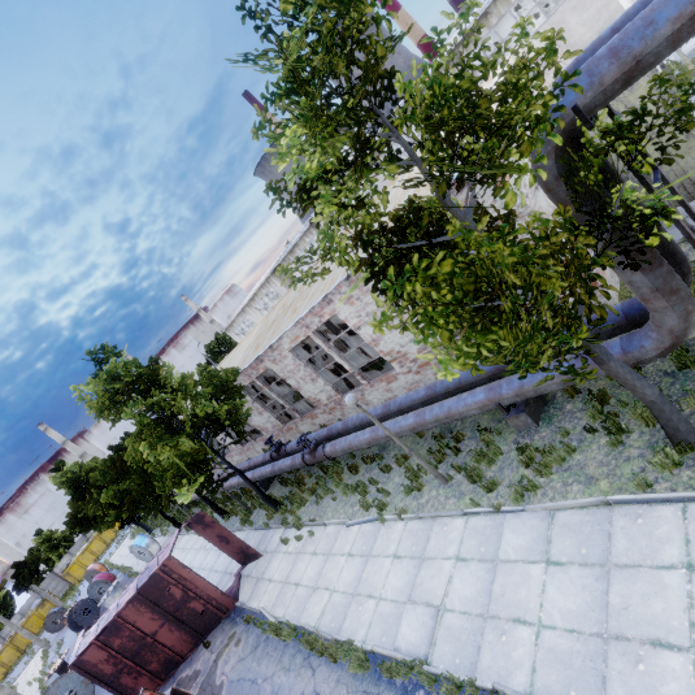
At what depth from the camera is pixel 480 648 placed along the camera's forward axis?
6.98m

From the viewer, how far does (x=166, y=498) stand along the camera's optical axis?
2140 centimetres

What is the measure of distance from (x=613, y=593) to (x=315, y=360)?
95.8 feet

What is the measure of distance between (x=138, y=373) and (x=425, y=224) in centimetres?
1234

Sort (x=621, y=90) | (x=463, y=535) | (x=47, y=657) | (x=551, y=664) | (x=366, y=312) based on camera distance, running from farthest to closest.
(x=47, y=657)
(x=366, y=312)
(x=463, y=535)
(x=551, y=664)
(x=621, y=90)

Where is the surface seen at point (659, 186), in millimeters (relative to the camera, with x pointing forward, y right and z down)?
(6289, 4410, -2287)

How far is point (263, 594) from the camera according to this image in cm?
1374

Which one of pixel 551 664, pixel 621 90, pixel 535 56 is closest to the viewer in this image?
pixel 535 56

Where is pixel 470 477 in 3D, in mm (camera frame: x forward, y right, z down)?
(9776, 2816, 3018)

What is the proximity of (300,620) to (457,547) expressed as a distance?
524 centimetres

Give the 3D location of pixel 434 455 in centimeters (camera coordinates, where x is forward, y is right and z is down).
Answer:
(1131, 230, 291)

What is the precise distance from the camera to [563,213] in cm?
484

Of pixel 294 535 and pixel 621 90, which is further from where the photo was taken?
pixel 294 535

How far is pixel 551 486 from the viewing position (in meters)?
8.25

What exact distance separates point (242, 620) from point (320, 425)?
8833mm

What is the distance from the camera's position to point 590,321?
5.70 metres

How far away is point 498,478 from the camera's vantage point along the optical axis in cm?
945

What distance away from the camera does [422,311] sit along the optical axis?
190 inches

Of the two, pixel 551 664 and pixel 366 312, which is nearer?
pixel 551 664

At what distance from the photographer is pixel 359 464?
49.6 feet

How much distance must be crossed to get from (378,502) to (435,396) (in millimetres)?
3401

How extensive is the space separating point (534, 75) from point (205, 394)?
14.4m

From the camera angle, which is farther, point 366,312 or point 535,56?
point 366,312
